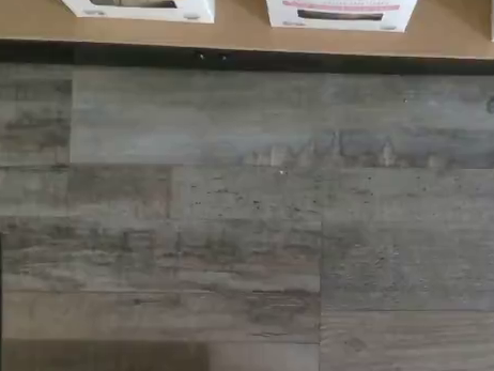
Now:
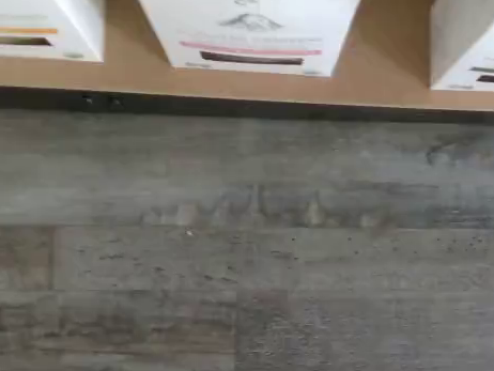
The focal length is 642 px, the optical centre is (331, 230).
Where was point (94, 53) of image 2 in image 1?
[209, 15]
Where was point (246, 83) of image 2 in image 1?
[332, 39]
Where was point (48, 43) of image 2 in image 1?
[174, 5]
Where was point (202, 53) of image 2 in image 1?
[299, 12]
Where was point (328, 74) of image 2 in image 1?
[403, 29]
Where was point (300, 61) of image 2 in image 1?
[381, 16]
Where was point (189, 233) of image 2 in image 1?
[281, 172]
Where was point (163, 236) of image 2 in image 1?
[259, 175]
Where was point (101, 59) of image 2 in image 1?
[213, 20]
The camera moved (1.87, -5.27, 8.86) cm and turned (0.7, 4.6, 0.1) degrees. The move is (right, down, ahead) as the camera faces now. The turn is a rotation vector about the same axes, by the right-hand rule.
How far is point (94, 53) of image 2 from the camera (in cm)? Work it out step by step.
Match in image 1: (209, 15)
Lens distortion: small
With the camera's turn undone = (209, 15) rotated by (-0.7, -4.6, -0.1) degrees = (155, 20)
Disparity in x = 155 - 94 = 61 px
Pixels from centre = 155 - 331 = -176 px
Depth = (focal length × move right - pixels from centre × move ahead) / disparity = (642 × 1.87 - (-176) × 8.86) / 61 = (1200.54 - (-1559.36)) / 61 = 2759.9 / 61 = 45.2 cm
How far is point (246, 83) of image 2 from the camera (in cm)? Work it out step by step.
Match in image 1: (332, 39)
Lens distortion: small
With the camera's turn undone = (332, 39) rotated by (-0.7, -4.6, -0.1) degrees = (280, 47)
Disparity in y = 47 - 83 = -36 px
Pixels from centre = 47 - 230 = -183 px
Depth = (focal length × move down - pixels from centre × move ahead) / disparity = (642 × (-5.27) - (-183) × 8.86) / (-36) = (-3383.34 - (-1621.38)) / (-36) = -1761.96 / (-36) = 48.9 cm
